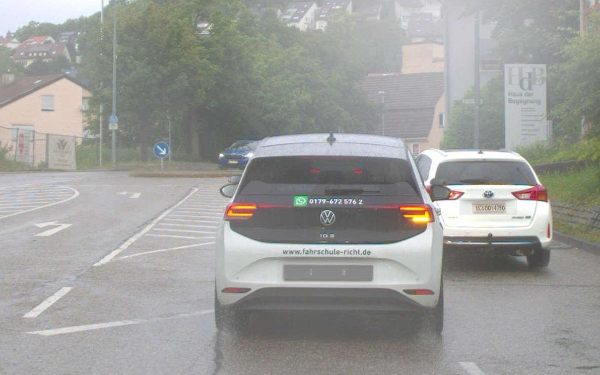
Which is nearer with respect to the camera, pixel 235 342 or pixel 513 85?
pixel 235 342

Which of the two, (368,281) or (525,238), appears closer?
(368,281)

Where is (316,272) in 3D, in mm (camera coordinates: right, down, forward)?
(114, 605, 12364)

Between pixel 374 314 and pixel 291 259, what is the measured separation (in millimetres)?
708

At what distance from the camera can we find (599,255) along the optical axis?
2309 centimetres

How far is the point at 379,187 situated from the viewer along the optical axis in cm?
1246

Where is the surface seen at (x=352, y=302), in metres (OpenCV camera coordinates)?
(0.38, 0.81, 12.36)

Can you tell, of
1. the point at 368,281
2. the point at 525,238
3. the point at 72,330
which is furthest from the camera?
the point at 525,238

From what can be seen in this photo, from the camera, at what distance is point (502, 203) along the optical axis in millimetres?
19803

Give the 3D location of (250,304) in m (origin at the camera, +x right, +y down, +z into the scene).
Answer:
(-0.36, 0.84, 12.49)

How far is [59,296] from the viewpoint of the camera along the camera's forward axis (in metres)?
16.4

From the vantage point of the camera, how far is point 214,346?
1243 cm

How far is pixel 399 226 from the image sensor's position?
12.4 meters

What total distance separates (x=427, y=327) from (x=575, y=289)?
5.75 metres

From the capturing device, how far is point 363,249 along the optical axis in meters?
12.4

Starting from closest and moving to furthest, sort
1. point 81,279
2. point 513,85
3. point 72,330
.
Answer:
1. point 72,330
2. point 81,279
3. point 513,85

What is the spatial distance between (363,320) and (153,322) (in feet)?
7.53

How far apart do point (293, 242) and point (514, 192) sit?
7.77 m

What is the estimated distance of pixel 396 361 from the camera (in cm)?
1213

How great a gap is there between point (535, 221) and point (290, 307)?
798cm

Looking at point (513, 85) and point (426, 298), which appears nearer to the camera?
point (426, 298)

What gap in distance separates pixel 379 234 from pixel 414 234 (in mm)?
254

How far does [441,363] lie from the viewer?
469 inches
